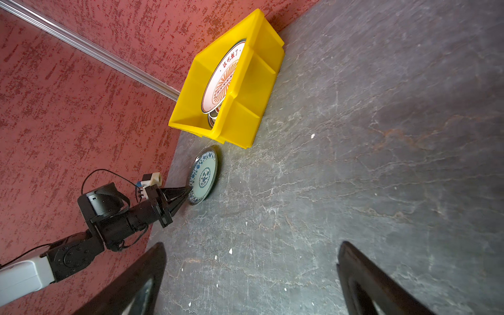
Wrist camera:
**Hey, is the yellow plastic bin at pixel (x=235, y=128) within 20 inches of your fingertips right now? Write 1 for yes and 0 for no.**
1

